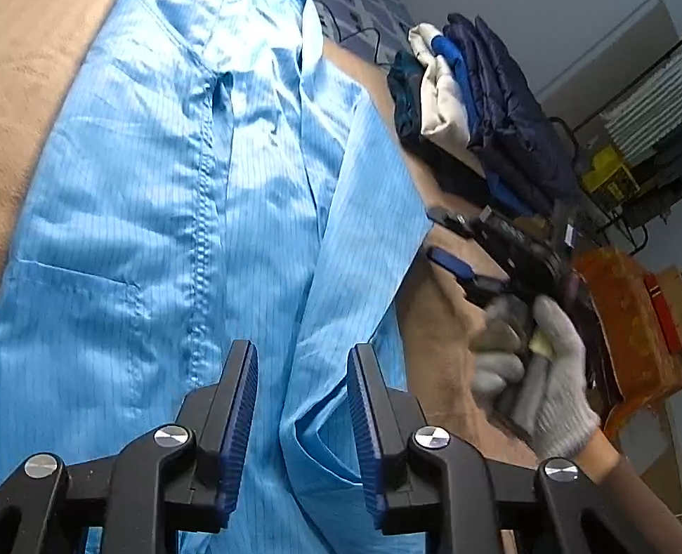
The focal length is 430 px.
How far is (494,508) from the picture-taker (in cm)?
6.7

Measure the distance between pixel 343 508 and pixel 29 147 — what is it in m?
0.345

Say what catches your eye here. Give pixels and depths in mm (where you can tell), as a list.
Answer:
- clothes rack (679,131)
- large light-blue striped coat (187,238): 310 mm

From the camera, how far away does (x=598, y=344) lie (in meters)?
1.669

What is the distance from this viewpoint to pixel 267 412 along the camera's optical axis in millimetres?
297

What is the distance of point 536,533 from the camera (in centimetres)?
6.8

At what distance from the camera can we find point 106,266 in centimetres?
25.4

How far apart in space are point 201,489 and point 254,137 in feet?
1.293

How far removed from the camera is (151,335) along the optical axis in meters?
0.259

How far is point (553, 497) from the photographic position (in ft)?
0.223

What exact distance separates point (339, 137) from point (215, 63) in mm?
178

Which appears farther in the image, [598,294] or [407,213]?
[598,294]

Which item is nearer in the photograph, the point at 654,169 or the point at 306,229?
the point at 306,229

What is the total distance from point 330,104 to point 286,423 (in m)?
0.418

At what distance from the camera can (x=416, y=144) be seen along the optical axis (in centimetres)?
63.1

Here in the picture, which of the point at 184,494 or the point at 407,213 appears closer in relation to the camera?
the point at 184,494

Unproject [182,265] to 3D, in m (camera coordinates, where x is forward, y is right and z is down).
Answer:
(0.297, -0.113, -0.007)

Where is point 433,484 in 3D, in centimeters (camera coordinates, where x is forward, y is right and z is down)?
(7.9, 1.9, 4.2)
